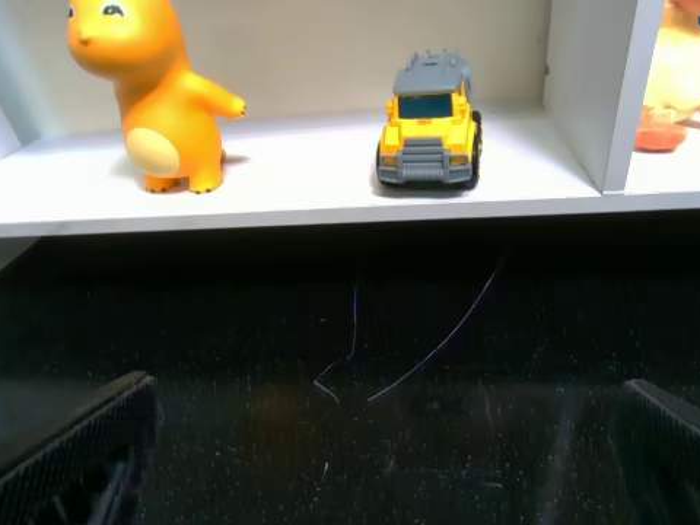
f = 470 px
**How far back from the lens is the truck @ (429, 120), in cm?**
approx. 29.4 centimetres

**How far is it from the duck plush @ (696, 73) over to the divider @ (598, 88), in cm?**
approx. 7.7 centimetres

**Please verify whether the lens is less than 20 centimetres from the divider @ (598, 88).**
no

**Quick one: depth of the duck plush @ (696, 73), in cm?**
approx. 30.0 centimetres

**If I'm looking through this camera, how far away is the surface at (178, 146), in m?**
approx. 0.325 metres

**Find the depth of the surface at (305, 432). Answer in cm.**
approx. 27.8 centimetres

